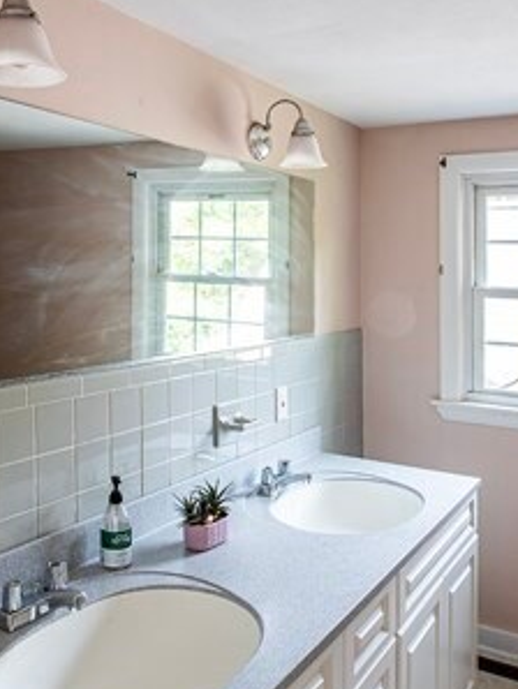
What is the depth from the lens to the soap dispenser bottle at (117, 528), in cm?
171.9
